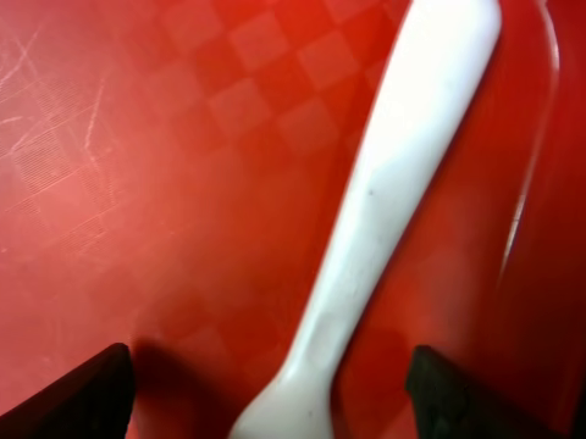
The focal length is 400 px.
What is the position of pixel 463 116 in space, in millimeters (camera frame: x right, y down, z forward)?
(43, -26, 102)

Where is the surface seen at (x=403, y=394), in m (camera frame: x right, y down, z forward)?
(0.028, 0.044, 0.101)

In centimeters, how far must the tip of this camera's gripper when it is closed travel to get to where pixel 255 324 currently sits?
1.0

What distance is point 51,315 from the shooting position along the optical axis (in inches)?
3.82

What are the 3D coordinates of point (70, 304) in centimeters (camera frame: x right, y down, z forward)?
(-5.7, 2.2, 9.7)

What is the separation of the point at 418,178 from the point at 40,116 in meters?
0.097

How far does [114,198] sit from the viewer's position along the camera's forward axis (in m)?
0.098

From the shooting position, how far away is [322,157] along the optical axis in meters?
0.100

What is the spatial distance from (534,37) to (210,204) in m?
0.092

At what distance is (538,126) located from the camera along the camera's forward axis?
0.102 m

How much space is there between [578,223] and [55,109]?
0.438ft

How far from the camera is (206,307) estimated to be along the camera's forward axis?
99 mm

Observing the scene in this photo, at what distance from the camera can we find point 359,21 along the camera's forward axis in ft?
0.330

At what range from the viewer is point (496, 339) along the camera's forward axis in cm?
10.2

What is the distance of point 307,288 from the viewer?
0.100 meters

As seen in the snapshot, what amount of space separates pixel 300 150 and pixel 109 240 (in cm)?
5.4

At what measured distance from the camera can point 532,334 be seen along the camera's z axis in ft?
0.335

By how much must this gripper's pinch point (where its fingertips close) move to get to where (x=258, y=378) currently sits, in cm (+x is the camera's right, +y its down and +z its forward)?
(-0.3, 0.6, 0.5)

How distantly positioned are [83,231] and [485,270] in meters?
0.102

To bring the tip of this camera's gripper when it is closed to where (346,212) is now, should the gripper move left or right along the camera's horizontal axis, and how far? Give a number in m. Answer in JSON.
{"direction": "right", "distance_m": 0.018}

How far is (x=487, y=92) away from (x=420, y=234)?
0.040 m
